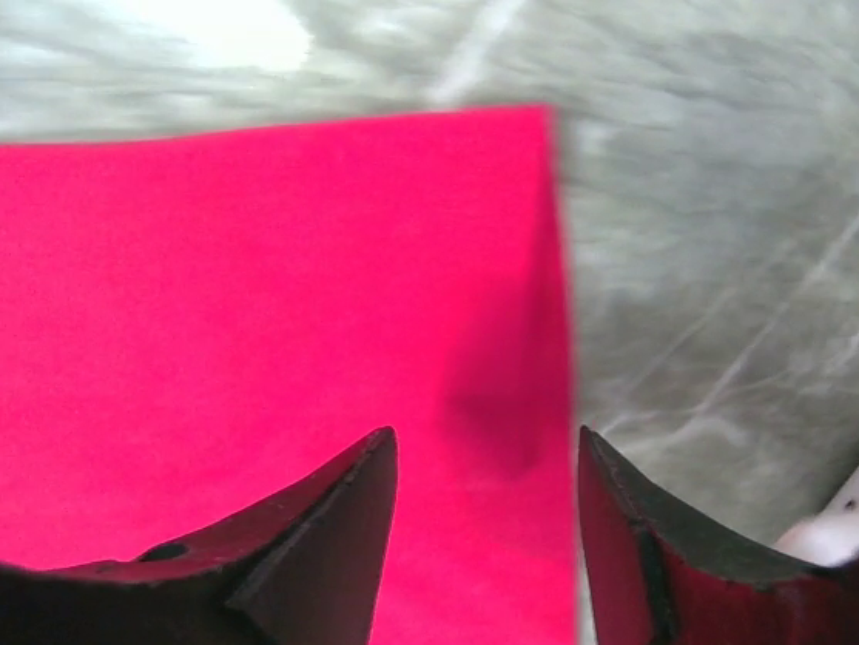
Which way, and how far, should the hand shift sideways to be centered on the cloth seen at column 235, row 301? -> Maybe 6.6 cm left.
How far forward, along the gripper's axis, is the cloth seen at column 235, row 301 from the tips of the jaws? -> Something like 3.3 cm.
